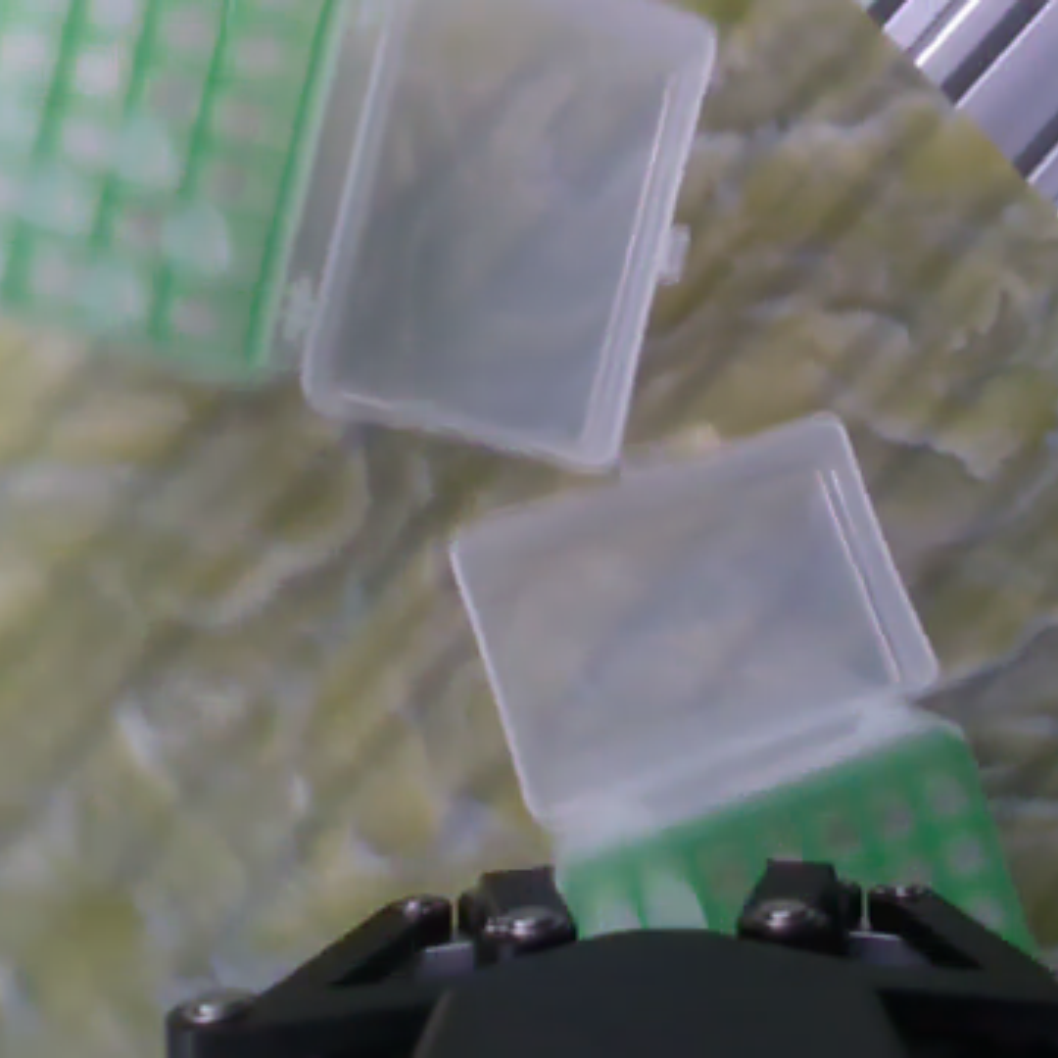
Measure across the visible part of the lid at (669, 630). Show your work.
Actual size ≈ 16.0 cm
Endpoints: (493, 684), (892, 562)
Size in the image = √((892 - 493)² + (684 - 562)²) = 417 px
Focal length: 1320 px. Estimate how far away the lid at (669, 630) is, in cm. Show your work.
Depth = focal length × actual size / size in the image = 1320 × 16.0 / 417 = 50.6 cm
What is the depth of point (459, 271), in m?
0.483
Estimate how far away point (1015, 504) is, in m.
0.519
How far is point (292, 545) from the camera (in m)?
0.482
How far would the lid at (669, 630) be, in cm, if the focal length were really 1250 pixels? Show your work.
Depth = focal length × actual size / size in the image = 1250 × 16.0 / 417 = 48.0 cm
